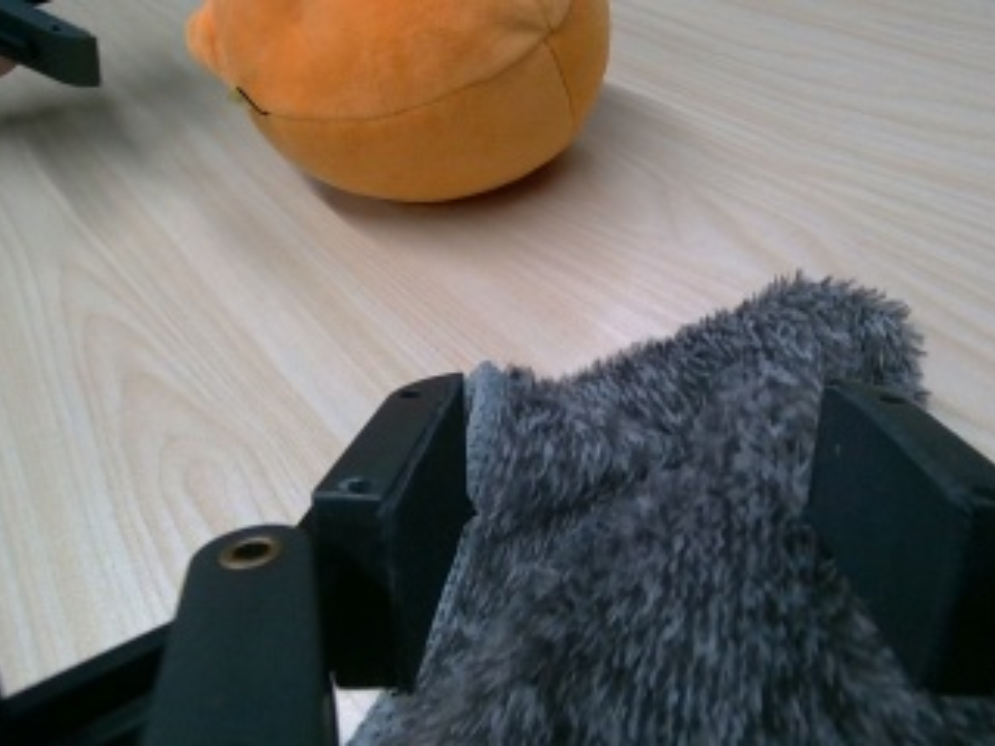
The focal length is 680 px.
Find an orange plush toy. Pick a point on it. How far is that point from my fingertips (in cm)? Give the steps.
Where the fingertips would meet: pixel (627, 424), depth ≈ 11.2 cm
Orange plush toy: pixel (418, 97), depth ≈ 20.3 cm
Forward = object depth - fingertip depth = 20.3 - 11.2 = 9.1 cm
Right of the fingertips ≈ -5.6 cm
Down from the fingertips ≈ -9.2 cm
Distance = √(forward² + right² + down²) = √(9.1² + (-5.6)² + (-9.2)²) = 14.1 cm
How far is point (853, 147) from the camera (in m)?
0.257
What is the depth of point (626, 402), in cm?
15.6
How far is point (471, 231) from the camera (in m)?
0.248
